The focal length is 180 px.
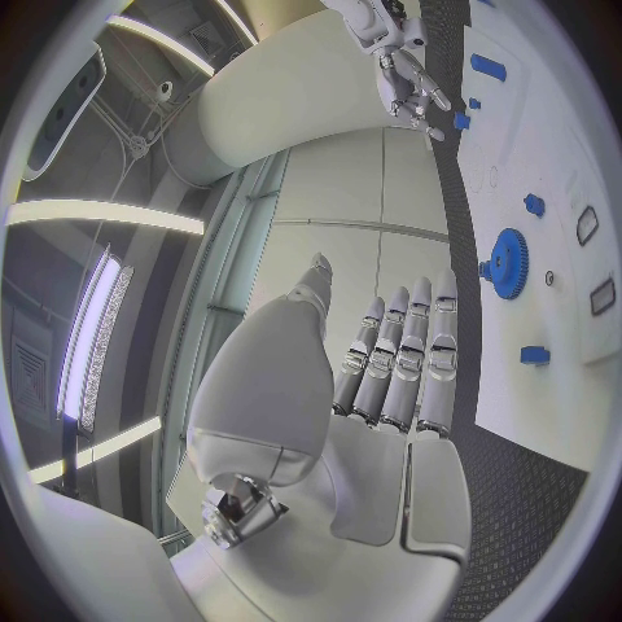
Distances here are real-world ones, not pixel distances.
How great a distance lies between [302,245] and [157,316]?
1.597 meters

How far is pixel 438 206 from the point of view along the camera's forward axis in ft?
3.193

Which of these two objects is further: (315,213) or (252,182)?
(252,182)

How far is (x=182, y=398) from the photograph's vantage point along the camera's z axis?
1.441 metres

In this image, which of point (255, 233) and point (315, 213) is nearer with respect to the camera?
point (315, 213)

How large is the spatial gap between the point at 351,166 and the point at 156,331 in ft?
7.360

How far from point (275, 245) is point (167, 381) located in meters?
1.454

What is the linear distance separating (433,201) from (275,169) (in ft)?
6.517

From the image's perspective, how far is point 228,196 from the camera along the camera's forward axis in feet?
5.908

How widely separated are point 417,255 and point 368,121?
1.119 m

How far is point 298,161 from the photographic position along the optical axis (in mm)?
1474

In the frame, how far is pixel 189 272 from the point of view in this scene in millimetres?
1467

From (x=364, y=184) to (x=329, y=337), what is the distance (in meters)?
0.969

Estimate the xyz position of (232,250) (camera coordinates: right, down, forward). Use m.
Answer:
(-0.971, -0.603, 1.902)

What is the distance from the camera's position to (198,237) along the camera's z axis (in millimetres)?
1573

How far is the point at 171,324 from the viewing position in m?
1.362

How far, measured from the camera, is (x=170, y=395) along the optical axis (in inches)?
51.85

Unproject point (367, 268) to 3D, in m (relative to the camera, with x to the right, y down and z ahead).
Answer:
(0.330, -0.230, 1.068)

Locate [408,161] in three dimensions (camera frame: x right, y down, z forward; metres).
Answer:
(0.763, -0.996, 1.111)

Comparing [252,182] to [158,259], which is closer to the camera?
[158,259]

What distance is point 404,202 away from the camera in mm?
1058

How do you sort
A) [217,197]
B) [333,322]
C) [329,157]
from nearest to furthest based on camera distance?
[333,322] < [329,157] < [217,197]

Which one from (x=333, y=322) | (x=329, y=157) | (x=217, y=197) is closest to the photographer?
(x=333, y=322)
